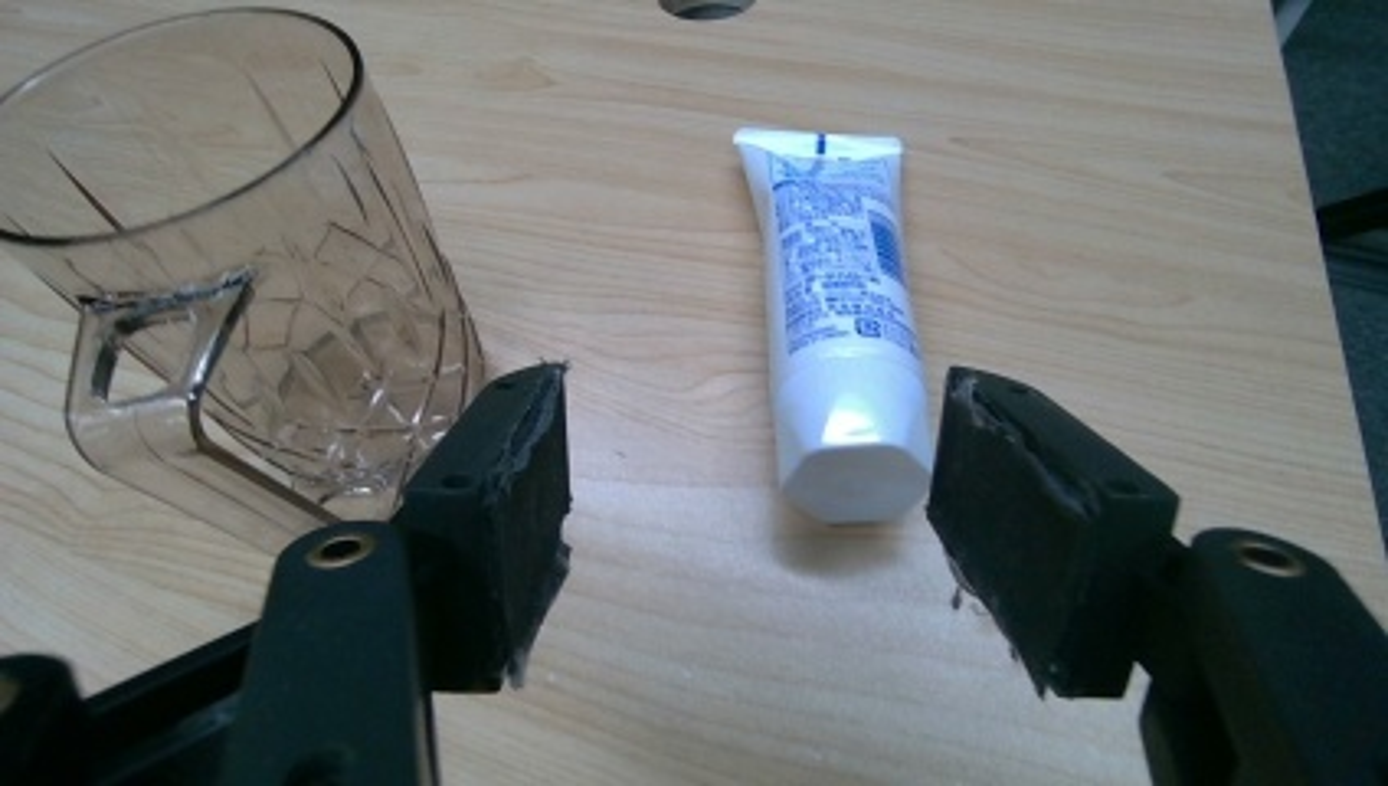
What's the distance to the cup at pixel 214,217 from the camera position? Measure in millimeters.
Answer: 123 millimeters
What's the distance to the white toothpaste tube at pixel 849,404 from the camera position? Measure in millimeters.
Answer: 162 millimeters
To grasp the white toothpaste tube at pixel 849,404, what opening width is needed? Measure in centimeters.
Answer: 3.6 centimeters
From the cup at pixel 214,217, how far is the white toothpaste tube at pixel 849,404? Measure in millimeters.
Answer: 130 millimeters
